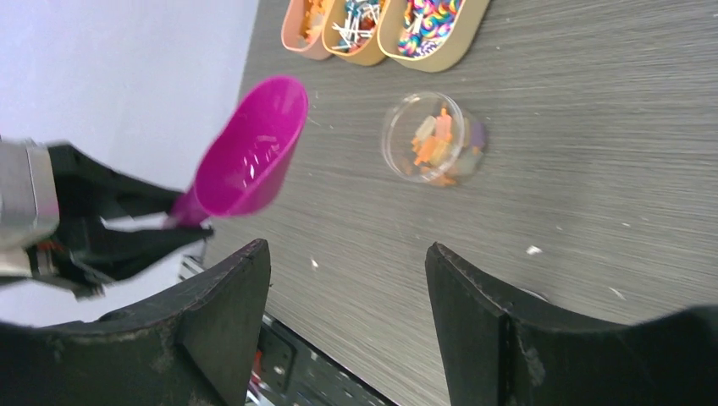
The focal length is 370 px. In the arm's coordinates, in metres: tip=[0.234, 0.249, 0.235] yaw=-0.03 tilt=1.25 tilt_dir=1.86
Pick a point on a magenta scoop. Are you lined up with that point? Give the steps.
Magenta scoop: pixel (223, 172)
Where the gripper would land if lowered straight down: (532, 275)
Offset right in the image ≈ -0.127 m
Offset up in the image ≈ 0.067 m
Image right, in the arm's axes = (cos(yaw), sin(yaw)) = (cos(-0.03), sin(-0.03)) = (1.000, -0.030)
Image up, in the arm's axes = (-sin(yaw), cos(yaw)) = (0.030, 1.000)
Move = offset right × image right + offset up × image up = -0.127 × (1.000, -0.030) + 0.067 × (0.030, 1.000) = (-0.125, 0.071) m
Target = tip + move = (0.234, 0.249) + (-0.125, 0.071) = (0.109, 0.320) m
Length of the move = √((-0.125)² + 0.071²) = 0.144 m
Lined up (within 0.02 m)? 0.144 ≥ 0.02, so no
